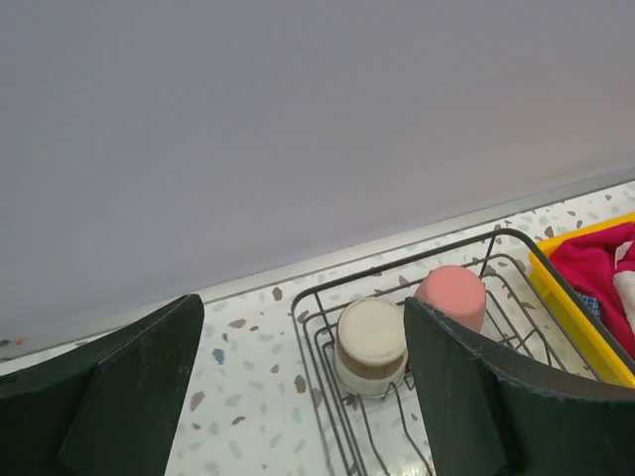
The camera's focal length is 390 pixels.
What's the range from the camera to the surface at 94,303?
Looks like 49.3 cm.
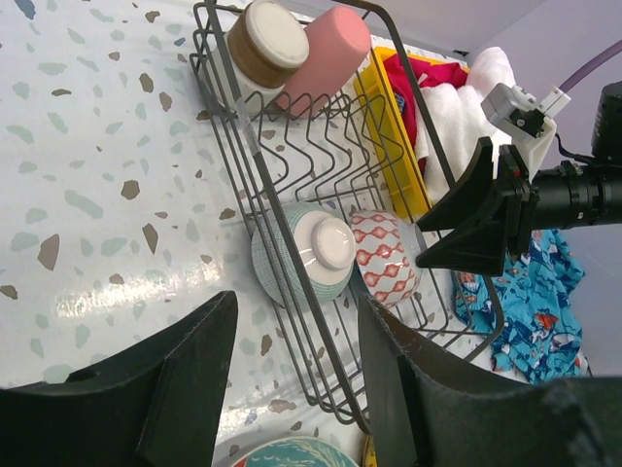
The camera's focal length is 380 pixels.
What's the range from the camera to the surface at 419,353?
Looks like 8.6 cm.
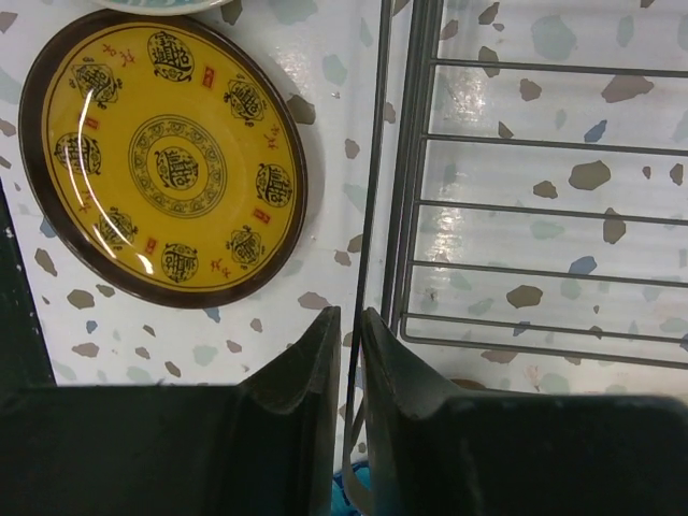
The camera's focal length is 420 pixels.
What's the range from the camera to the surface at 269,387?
Looks like 7.7 cm.
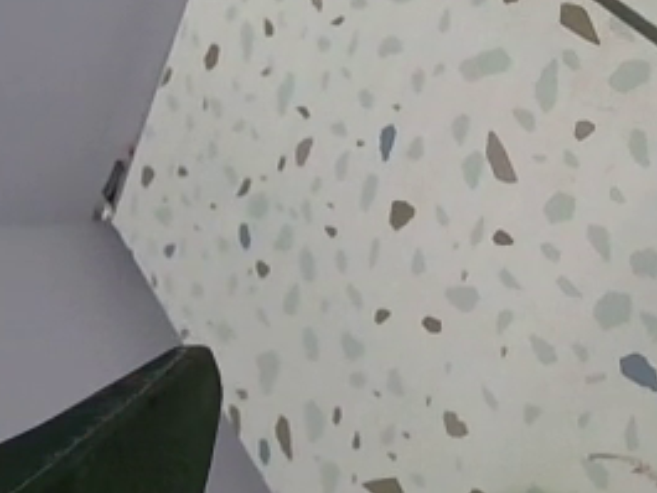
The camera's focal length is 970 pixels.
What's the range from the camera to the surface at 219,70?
Looks like 62.6 cm.
